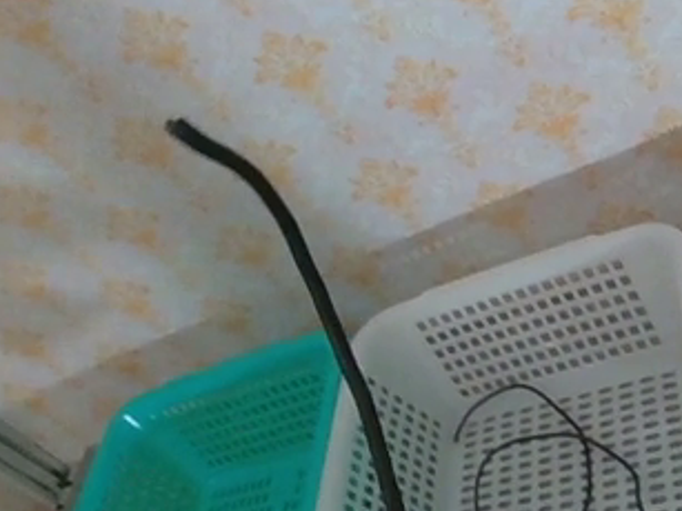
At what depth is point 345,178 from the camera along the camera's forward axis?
26.88 inches

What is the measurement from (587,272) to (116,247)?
0.407 metres

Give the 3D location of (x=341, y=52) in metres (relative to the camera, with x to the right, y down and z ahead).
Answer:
(0.001, -0.140, 0.604)

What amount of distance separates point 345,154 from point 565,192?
172 millimetres

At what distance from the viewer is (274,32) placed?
1.971ft

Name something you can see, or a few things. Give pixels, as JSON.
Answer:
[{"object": "short black cable", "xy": [305, 274]}]

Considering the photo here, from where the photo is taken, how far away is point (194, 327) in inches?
32.78

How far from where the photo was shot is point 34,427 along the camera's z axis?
0.990 metres

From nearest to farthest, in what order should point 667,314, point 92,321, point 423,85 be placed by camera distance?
1. point 667,314
2. point 423,85
3. point 92,321

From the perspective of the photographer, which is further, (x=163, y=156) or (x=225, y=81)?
(x=163, y=156)

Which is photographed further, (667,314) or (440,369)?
(440,369)

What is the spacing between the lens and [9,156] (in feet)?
2.340

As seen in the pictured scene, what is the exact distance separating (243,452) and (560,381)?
1.005 feet

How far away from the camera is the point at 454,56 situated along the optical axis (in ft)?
1.949

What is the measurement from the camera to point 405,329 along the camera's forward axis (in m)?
0.657

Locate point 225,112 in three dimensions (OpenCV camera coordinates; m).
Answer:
(-0.084, -0.106, 0.654)

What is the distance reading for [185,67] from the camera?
63.2cm

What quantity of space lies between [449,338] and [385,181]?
133 millimetres
